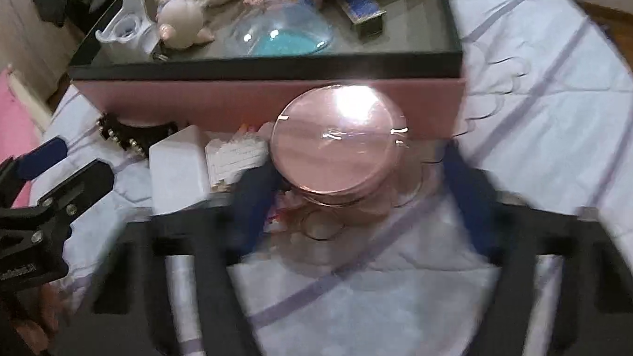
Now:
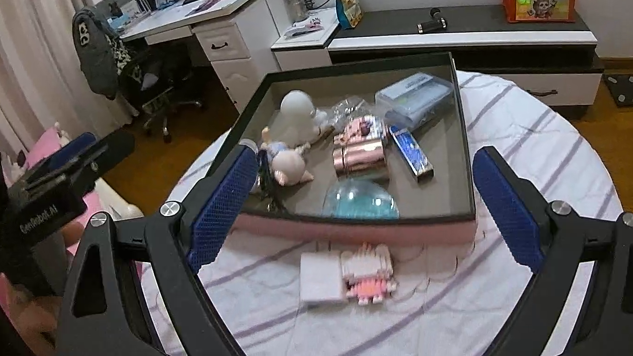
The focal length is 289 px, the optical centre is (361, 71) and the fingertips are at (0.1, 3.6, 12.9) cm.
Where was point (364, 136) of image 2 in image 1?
out of view
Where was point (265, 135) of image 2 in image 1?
out of view
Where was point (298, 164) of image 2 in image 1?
[192, 15]
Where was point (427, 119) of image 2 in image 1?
out of view
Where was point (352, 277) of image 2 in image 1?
[223, 183]
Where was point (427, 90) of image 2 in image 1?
out of view
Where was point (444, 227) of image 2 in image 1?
[403, 84]
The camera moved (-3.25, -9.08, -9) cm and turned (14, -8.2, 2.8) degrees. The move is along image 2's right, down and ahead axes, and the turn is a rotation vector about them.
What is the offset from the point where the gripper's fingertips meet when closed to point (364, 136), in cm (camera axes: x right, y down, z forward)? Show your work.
Same point in image 1: out of view, so can't triangulate
Depth ≈ 32.4 cm
Right of the camera = (x − centre x) × depth / focal length = (364 − 361) × 32.4 / 289 = 0.3 cm
Down from the camera = (y − centre y) × depth / focal length = (136 − 71) × 32.4 / 289 = 7.3 cm
From the fingertips = (right, down, depth) − fingertips = (0.3, 7.3, 32.4) − (0.1, 3.6, 12.9) = (0.2, 3.7, 19.5) cm
Would the fingertips close on that exact spot? no
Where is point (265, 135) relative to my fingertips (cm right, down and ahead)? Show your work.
Same point in image 1: out of view, so can't triangulate
Depth ≈ 33.6 cm
Right of the camera ≈ -11.9 cm
Down from the camera ≈ 7.9 cm
From the fingertips = (right, down, depth) − fingertips = (-11.9, 7.9, 33.6) − (0.1, 3.6, 12.9) = (-12.0, 4.3, 20.7) cm
Would the fingertips close on that exact spot? no
